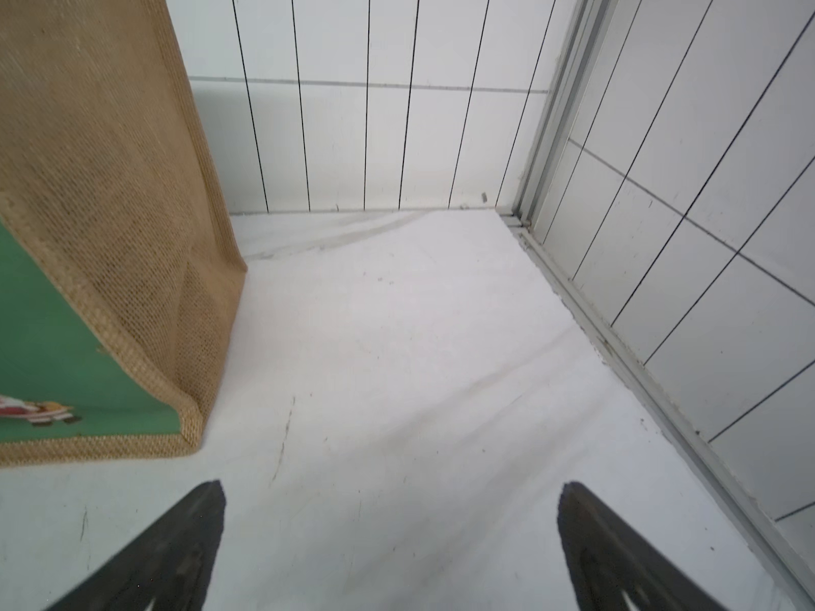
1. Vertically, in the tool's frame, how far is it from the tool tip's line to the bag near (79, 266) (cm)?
Up 3.7 centimeters
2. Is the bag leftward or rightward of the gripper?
Left
